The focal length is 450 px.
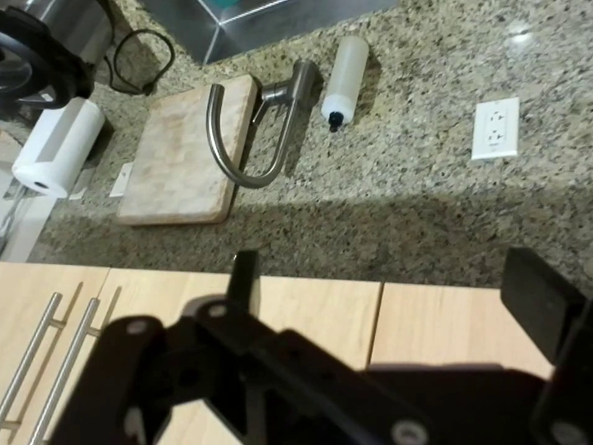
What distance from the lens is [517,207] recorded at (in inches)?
26.54

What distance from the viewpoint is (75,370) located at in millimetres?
558

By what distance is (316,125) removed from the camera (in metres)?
1.001

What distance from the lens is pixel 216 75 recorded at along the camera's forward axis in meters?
1.145

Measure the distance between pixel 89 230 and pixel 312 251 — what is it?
81.8cm

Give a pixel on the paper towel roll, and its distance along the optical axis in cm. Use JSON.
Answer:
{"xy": [60, 148], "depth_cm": 136.4}

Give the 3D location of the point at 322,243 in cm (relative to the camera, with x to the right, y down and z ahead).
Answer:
(4.8, 3.9, 84.3)

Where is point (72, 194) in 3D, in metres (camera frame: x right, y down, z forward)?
(-0.745, -0.091, 1.516)

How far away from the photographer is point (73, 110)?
1.400 metres

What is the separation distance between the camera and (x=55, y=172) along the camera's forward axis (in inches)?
53.17

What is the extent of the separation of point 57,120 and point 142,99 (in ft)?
0.848

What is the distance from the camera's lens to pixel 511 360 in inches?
12.35

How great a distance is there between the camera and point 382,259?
75.9cm

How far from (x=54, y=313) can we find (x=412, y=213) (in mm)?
562

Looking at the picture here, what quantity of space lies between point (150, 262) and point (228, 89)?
1.544 ft

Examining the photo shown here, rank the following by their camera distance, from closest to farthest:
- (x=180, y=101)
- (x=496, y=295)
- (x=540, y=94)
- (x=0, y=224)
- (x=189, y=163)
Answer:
(x=496, y=295)
(x=540, y=94)
(x=189, y=163)
(x=180, y=101)
(x=0, y=224)

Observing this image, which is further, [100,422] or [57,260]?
[57,260]

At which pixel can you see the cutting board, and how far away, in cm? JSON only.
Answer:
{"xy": [175, 157], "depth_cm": 117.7}

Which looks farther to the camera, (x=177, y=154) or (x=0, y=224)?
(x=0, y=224)
